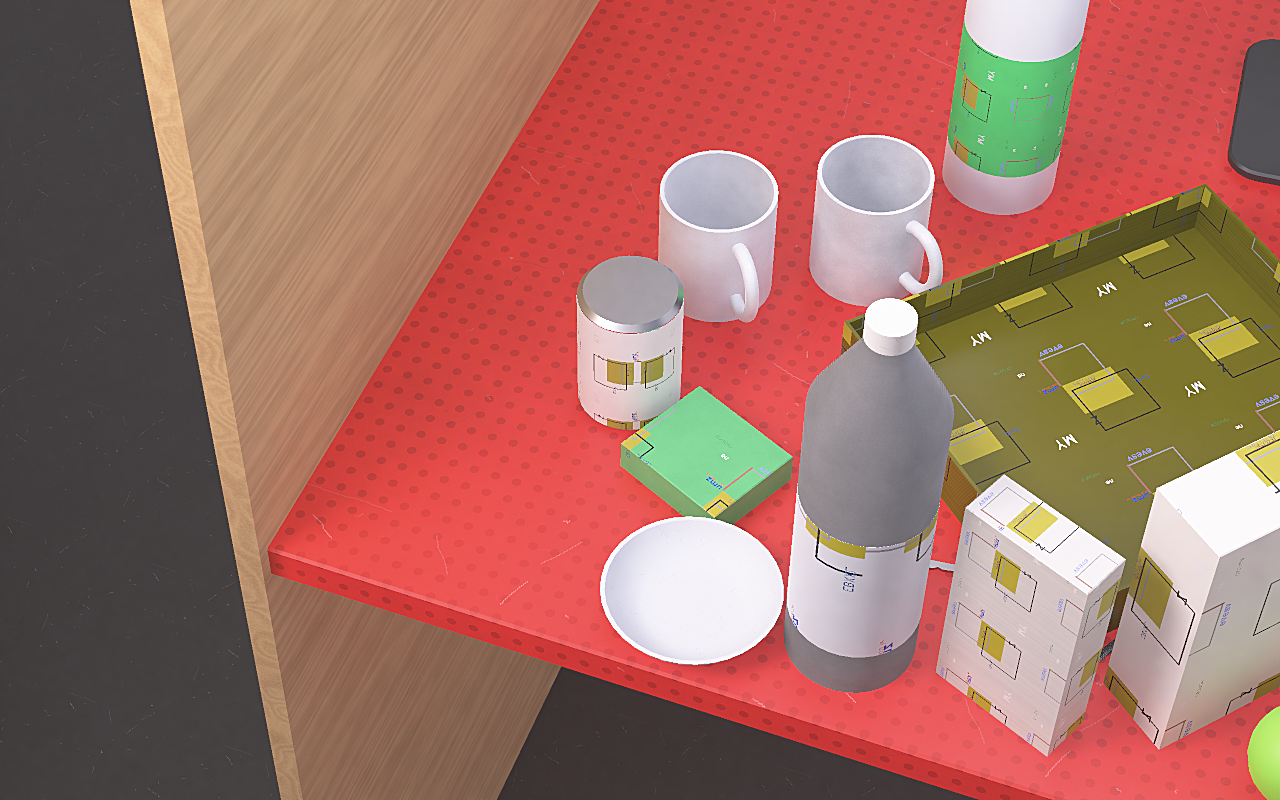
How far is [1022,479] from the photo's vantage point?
1684 millimetres

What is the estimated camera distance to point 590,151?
1906 mm

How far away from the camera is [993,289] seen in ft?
5.84

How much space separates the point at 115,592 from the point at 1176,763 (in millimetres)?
1431

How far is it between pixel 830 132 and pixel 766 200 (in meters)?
0.17

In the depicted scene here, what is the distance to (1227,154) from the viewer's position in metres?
1.91

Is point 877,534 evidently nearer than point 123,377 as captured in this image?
Yes

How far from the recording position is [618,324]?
1.63 meters

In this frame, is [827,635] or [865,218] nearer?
[827,635]

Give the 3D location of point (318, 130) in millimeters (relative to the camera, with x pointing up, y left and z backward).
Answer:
(171, 204, -1523)

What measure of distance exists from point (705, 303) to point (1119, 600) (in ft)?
1.27

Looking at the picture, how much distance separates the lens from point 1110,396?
1.74m

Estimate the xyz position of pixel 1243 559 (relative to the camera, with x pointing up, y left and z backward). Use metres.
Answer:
(-0.093, -0.354, -1.407)

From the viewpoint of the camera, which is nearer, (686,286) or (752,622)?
(752,622)

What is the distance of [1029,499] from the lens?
1452mm

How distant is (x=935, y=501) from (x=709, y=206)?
0.43m

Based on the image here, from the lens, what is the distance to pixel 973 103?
5.898 feet

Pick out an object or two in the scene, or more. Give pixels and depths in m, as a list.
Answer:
- bottle (867, 506): 1.423 m
- mug (714, 257): 1.734 m
